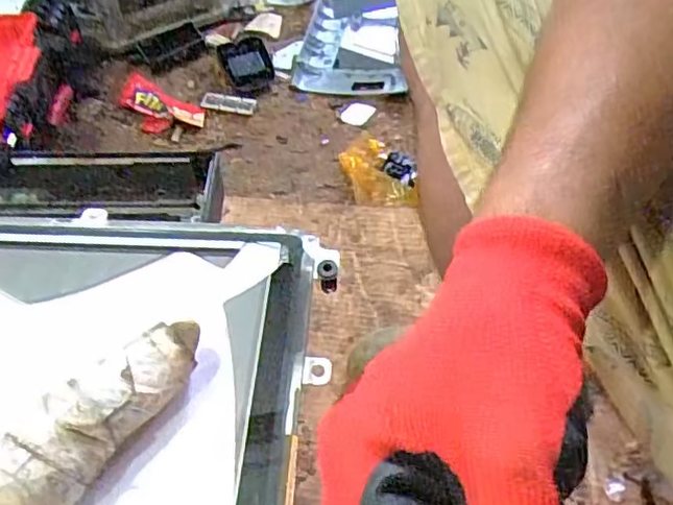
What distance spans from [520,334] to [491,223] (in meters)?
0.045

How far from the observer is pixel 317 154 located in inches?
36.24

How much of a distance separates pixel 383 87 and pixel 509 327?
871 millimetres

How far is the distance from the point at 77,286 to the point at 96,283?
10 millimetres

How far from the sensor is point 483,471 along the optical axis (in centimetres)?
17.4

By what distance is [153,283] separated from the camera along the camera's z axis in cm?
35.4

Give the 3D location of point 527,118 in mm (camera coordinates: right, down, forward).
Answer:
(81, -57, 268)

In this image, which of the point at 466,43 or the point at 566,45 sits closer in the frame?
the point at 566,45

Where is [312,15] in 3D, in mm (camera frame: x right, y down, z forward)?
(-42, -420, 1112)

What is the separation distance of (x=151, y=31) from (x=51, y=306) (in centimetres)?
82.6

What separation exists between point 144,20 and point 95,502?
95.6cm

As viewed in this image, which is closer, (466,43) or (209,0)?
(466,43)

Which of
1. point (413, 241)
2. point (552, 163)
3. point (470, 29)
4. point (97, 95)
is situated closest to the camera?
point (552, 163)

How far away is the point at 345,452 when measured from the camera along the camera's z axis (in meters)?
0.191

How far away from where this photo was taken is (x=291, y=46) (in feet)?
3.493

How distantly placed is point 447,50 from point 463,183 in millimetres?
80

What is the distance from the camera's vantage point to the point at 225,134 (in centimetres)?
96.4

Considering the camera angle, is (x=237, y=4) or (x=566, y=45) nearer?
(x=566, y=45)

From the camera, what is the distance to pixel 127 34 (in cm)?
104.2

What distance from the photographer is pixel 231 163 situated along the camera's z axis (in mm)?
909

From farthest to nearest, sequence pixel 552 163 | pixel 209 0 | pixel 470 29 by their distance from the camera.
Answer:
pixel 209 0 → pixel 470 29 → pixel 552 163

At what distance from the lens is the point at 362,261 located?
789 millimetres

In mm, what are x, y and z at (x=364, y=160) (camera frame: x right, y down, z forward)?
(40, -131, 889)
